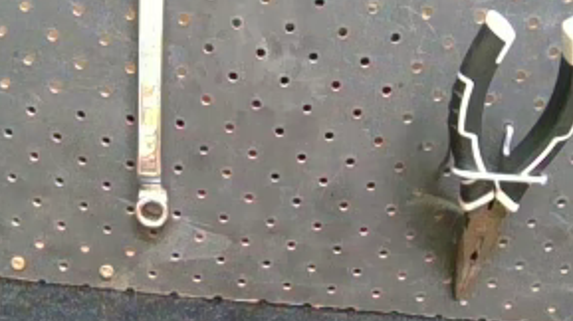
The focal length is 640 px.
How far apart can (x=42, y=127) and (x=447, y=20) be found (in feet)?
0.69

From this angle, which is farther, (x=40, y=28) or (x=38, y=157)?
(x=38, y=157)

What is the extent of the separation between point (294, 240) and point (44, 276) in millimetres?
148

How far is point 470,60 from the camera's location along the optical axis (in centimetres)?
28.0

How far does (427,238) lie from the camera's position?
0.36m

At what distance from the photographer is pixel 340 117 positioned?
0.33 m

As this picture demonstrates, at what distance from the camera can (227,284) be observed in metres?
0.37

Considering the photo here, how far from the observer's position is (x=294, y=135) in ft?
1.10

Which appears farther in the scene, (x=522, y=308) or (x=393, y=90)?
(x=522, y=308)

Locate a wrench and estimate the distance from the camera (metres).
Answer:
(147,50), 0.315 metres

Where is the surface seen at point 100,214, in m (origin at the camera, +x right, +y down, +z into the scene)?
(-0.104, 0.030, 0.351)

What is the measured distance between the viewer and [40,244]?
358 mm

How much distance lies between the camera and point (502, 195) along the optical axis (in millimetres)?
317

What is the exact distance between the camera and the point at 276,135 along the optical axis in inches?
13.25

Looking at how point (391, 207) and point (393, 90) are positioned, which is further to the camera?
point (391, 207)

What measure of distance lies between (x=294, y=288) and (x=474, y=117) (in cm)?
14.2

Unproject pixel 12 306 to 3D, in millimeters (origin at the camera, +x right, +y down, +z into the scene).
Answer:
(-153, 81, 345)

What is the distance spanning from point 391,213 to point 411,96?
6.4 centimetres
